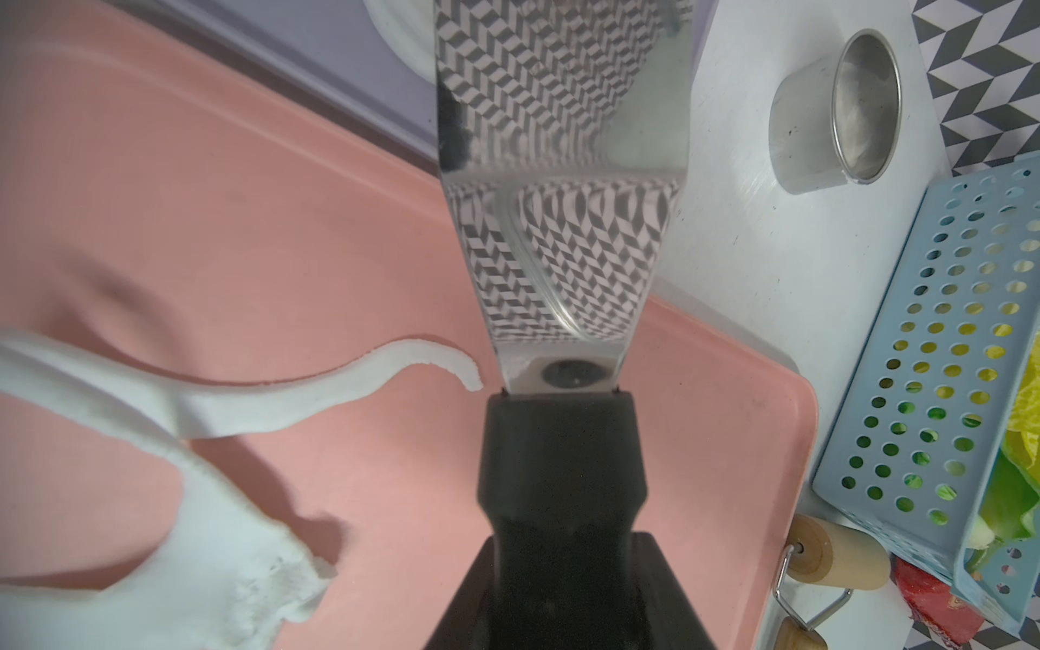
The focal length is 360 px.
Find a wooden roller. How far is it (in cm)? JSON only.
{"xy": [843, 558], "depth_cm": 22.8}
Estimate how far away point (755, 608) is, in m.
0.237
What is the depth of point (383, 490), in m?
0.141
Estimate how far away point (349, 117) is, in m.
0.124
